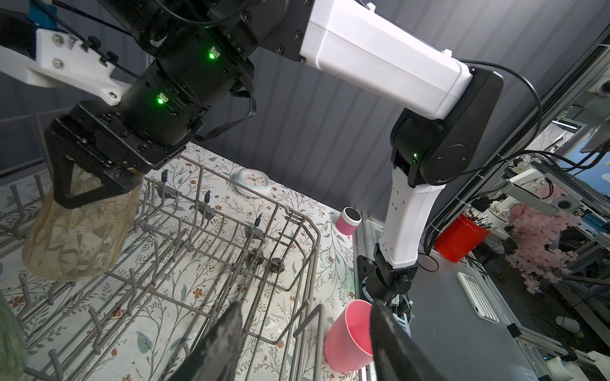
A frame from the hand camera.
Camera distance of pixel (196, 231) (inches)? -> The camera is 16.9in from pixel (196, 231).
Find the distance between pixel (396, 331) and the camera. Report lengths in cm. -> That's 7.3cm.
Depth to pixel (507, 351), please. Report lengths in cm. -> Pixel (507, 351) sits about 55.9cm away.
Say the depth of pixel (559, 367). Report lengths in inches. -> About 22.8in from the camera.
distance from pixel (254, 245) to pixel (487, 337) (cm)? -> I'd say 65.2cm.
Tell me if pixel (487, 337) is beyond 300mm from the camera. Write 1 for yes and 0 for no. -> 1
